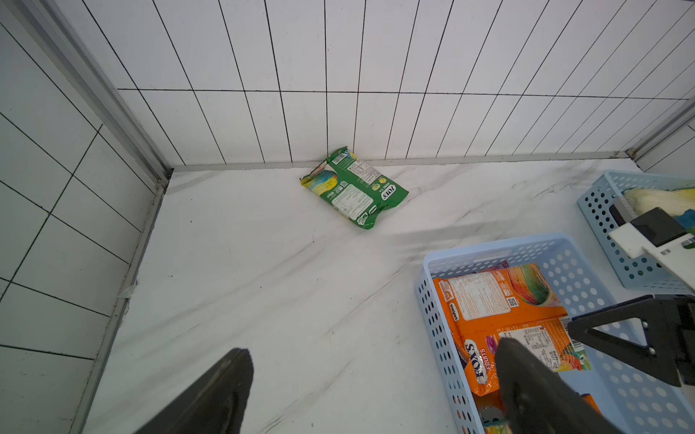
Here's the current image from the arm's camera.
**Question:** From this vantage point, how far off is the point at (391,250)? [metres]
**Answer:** 0.431

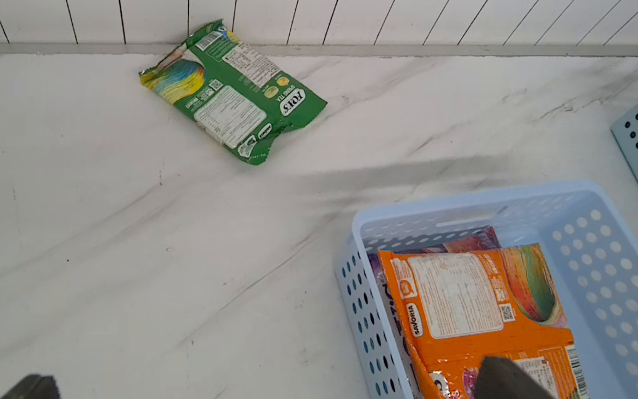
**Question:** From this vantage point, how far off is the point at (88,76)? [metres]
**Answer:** 0.420

